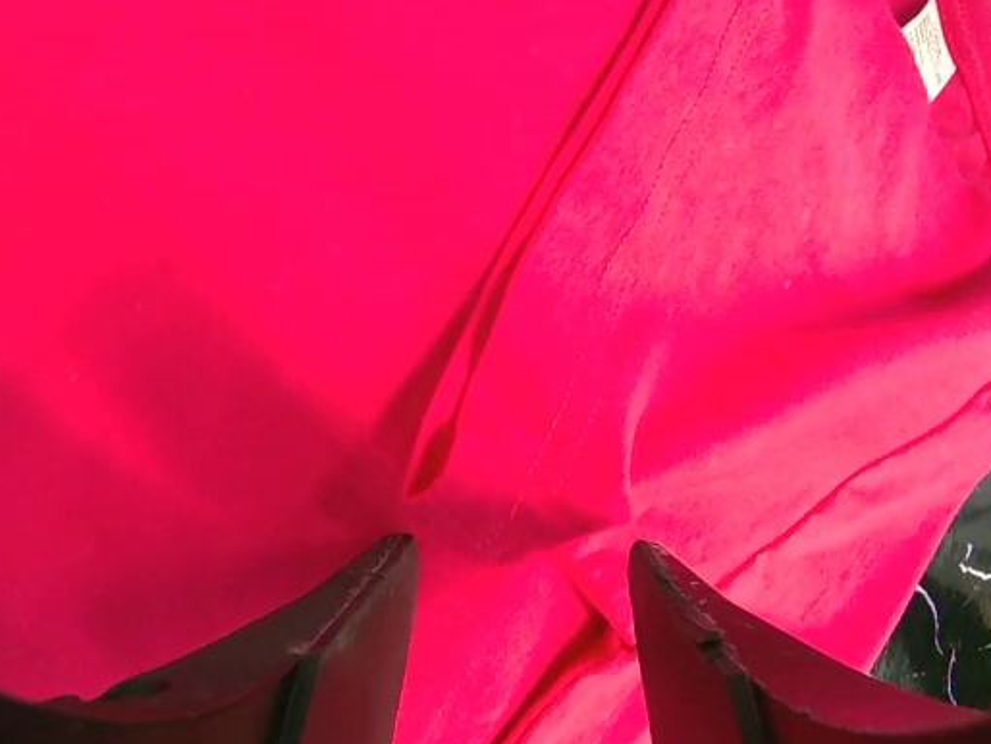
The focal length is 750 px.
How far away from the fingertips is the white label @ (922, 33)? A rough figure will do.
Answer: 20 centimetres
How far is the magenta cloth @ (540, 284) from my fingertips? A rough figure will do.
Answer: 6 centimetres
